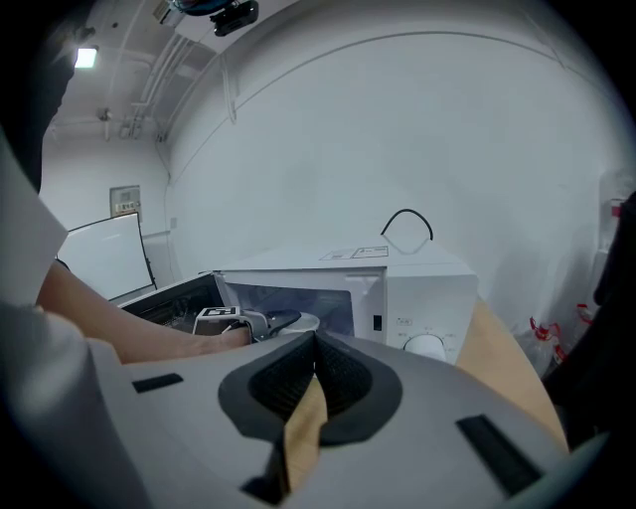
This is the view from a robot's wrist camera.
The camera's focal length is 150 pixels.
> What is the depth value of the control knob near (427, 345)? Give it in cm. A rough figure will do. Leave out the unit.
10
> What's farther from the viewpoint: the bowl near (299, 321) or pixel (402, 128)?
pixel (402, 128)
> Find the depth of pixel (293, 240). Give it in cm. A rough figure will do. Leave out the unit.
83
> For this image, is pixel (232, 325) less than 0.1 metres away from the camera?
no
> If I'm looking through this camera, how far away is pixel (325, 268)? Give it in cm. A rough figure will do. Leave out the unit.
17
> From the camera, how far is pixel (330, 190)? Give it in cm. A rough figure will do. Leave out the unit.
68
